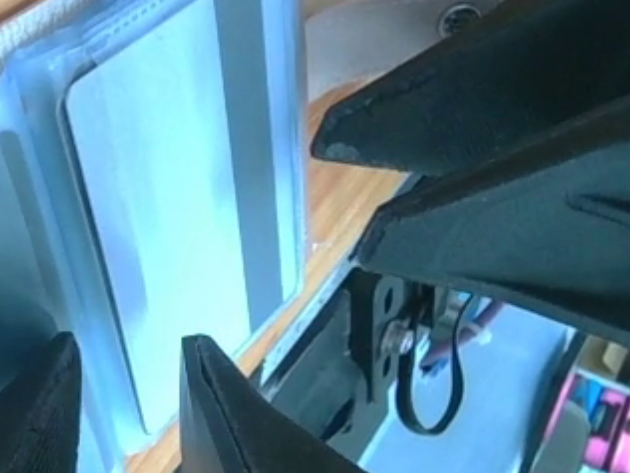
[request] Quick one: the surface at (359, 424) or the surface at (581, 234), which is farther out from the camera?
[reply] the surface at (359, 424)
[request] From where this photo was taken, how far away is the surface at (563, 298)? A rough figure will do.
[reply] 18 centimetres
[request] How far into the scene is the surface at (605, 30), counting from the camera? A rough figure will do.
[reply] 19 centimetres
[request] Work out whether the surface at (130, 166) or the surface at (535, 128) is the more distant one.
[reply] the surface at (535, 128)
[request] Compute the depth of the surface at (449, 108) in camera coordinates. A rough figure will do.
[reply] 19 centimetres
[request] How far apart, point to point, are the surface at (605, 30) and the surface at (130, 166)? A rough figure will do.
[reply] 10 centimetres
